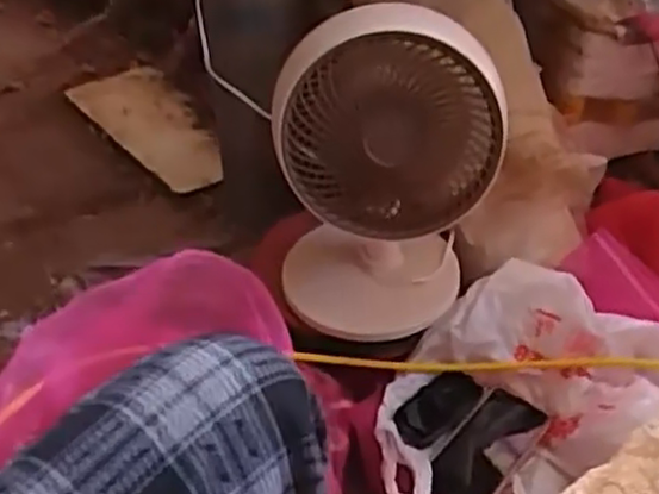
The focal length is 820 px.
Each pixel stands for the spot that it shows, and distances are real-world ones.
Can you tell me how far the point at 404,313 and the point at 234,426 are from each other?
0.504 m

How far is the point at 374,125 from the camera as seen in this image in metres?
0.818

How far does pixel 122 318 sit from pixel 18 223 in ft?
2.564

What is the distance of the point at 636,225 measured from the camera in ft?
3.826

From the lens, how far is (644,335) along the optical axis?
928mm

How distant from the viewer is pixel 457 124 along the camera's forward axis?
0.812m

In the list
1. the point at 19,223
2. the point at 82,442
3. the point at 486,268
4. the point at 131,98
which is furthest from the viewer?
the point at 131,98

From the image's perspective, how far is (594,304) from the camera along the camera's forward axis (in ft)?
3.249

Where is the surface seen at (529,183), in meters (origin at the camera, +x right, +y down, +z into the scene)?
(0.244, -0.076, 0.975)

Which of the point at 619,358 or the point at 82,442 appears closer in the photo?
the point at 82,442

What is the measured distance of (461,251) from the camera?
41.16 inches

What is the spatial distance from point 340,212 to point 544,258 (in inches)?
12.61

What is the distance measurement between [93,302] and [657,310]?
66.1 cm

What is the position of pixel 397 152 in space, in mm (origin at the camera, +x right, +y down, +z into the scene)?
(69, -96, 830)

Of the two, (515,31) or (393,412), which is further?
(515,31)

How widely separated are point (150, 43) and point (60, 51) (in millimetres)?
220

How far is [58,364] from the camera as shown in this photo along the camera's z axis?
72.8 cm

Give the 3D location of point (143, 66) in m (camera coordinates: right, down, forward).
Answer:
(-0.388, -0.384, 1.771)

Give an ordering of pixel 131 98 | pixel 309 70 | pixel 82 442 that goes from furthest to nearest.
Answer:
pixel 131 98, pixel 309 70, pixel 82 442

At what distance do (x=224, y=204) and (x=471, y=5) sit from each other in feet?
1.813

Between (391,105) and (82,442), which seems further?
(391,105)

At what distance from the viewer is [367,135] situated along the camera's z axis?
82.4 centimetres

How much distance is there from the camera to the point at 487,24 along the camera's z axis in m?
1.053
